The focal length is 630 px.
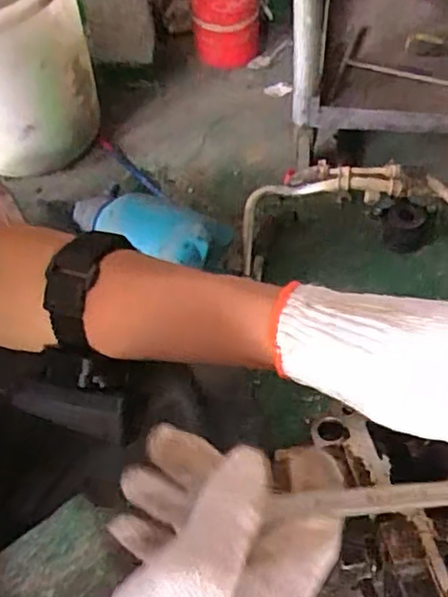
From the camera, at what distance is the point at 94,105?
3.908 feet

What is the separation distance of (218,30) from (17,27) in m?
0.38

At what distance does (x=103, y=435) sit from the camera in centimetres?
34.0

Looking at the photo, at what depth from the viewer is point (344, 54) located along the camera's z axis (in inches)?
43.42

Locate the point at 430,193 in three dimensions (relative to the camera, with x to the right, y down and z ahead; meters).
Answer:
(0.312, -0.152, 0.950)

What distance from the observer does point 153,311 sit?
12.55 inches

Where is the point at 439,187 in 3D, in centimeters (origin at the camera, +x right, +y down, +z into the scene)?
(32.5, -15.9, 94.4)

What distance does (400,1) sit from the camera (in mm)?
1155

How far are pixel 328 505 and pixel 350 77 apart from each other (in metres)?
0.96

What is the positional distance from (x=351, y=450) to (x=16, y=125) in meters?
0.91

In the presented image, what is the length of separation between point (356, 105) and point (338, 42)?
13.8cm

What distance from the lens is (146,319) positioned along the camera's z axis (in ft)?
1.05

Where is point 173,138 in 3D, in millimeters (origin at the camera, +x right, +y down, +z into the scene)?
(-84, -277, 1207)

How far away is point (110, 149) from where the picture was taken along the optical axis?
118.2 centimetres

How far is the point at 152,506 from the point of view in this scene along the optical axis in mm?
257

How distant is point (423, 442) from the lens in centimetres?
30.2

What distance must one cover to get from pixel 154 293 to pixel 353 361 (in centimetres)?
11.1
